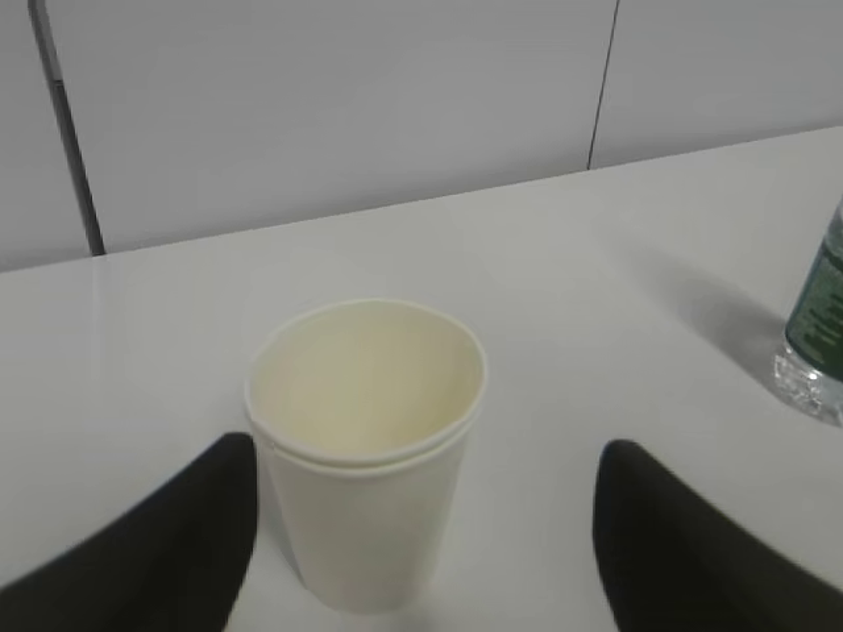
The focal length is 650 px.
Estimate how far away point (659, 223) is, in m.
0.477
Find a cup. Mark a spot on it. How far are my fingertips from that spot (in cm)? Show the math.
Where the fingertips would meet: at (433, 465), depth ~ 12.0 cm
Cup: at (364, 389), depth ~ 22.9 cm
Ahead = object depth - fingertip depth = 22.9 - 12.0 = 10.9 cm
Right of the fingertips ~ -2.2 cm
Down from the fingertips ~ 0.2 cm
Total distance = sqrt(ahead**2 + right**2 + down**2) = sqrt(10.9**2 + (-2.2)**2 + 0.2**2) = 11.1 cm
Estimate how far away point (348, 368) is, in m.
0.223
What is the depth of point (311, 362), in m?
0.213
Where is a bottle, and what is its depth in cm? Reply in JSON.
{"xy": [809, 358], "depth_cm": 30.0}
